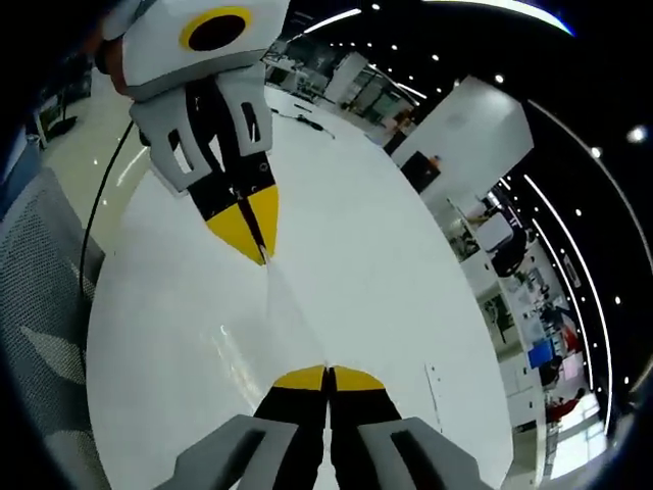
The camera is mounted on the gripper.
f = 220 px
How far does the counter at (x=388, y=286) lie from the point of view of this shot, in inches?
18.8 in.

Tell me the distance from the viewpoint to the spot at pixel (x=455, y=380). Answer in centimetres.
42.7 cm.

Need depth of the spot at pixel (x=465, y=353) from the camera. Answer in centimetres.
52.2 cm.

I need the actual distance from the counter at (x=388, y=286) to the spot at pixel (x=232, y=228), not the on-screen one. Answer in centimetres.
41.7 cm.

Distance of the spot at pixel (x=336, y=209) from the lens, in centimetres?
53.7 cm.

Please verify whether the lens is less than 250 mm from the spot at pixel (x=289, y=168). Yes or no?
No.

